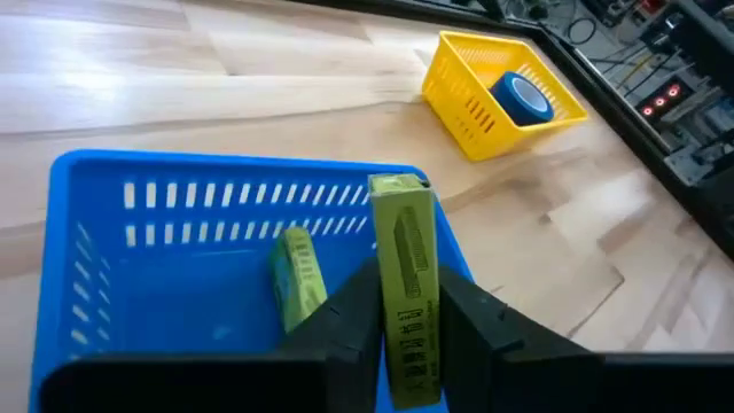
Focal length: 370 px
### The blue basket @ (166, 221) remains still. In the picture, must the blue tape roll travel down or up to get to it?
down

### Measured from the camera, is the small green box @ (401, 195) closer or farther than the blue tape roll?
closer

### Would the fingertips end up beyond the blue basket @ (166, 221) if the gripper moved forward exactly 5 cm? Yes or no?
no

